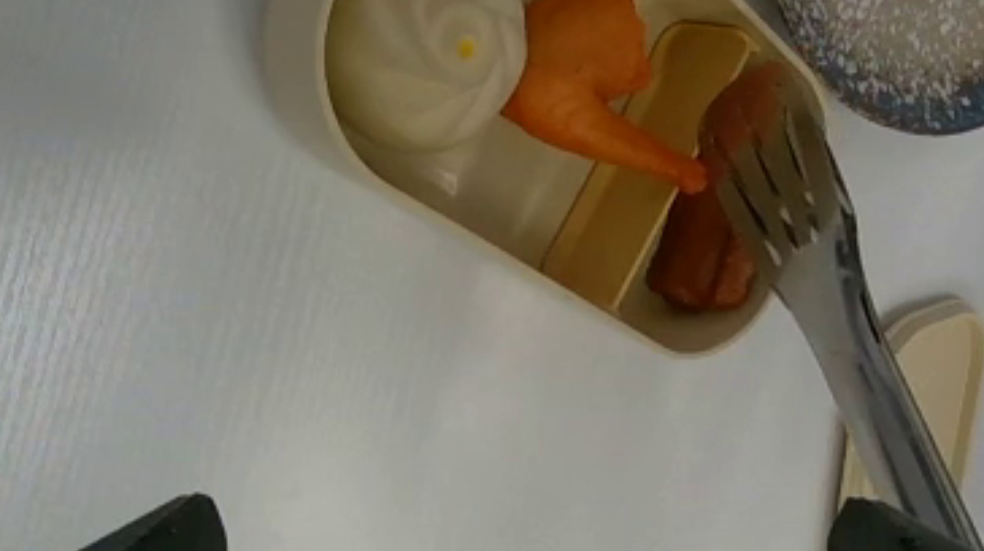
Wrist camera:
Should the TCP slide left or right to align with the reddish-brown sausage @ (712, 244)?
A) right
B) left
A)
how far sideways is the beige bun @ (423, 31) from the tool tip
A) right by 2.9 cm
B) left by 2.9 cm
B)
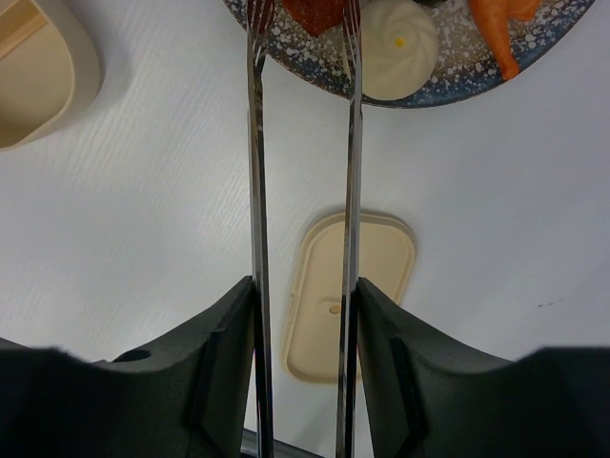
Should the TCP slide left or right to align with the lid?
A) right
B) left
A)
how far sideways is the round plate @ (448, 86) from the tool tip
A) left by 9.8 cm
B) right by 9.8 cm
B)
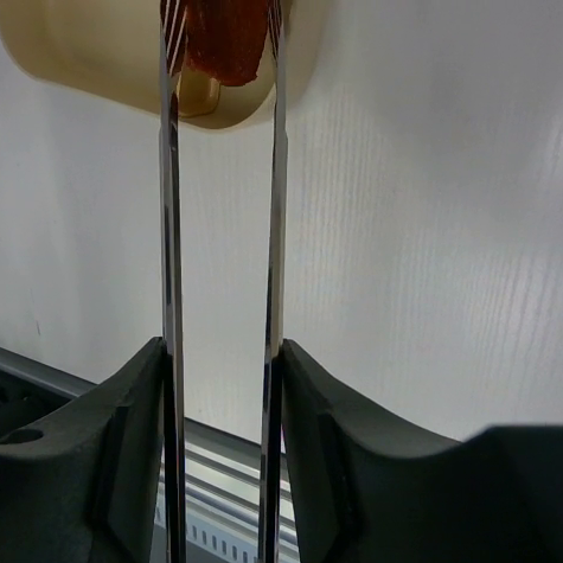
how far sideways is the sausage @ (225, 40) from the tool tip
right by 0.1 cm
